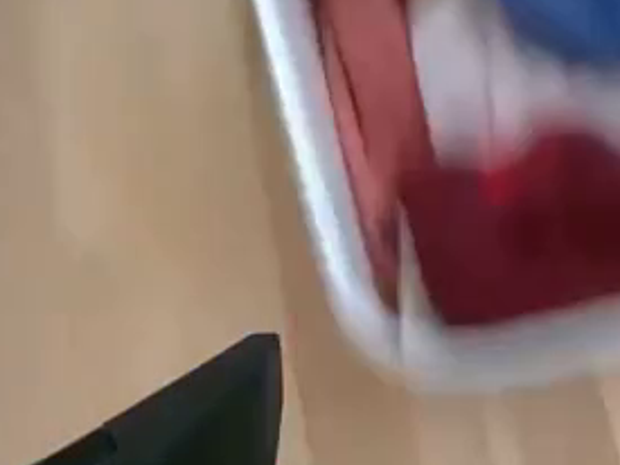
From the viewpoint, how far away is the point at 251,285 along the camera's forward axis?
13.98 inches

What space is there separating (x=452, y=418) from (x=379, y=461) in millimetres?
39

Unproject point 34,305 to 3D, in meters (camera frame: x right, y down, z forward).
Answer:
(-0.123, 0.034, 0.349)

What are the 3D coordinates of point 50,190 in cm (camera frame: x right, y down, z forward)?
(-12.2, -2.0, 36.8)

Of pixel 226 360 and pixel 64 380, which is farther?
pixel 64 380

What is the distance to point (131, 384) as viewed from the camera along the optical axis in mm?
339

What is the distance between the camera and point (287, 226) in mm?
365

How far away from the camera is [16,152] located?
1.227 feet

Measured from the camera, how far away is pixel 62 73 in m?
0.39

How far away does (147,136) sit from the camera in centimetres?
37.9

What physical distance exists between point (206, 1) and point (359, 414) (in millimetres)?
233

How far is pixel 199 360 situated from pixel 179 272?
43mm

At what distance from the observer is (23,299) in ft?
1.15

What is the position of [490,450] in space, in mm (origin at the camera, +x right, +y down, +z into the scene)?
(85, 102, 333)

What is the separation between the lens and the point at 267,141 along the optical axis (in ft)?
1.25

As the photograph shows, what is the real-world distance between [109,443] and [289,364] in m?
0.27

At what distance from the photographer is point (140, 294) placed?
0.35 meters

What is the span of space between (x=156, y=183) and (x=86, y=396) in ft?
0.34

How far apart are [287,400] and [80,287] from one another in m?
0.11
